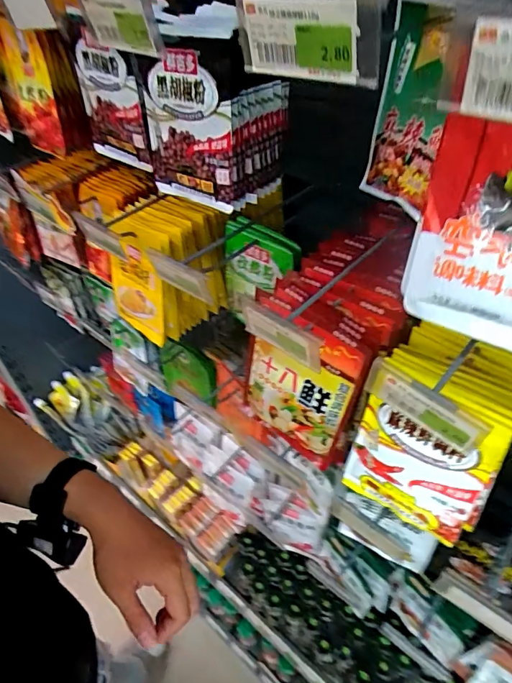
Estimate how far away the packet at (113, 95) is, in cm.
52.8
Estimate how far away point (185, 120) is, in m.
0.451
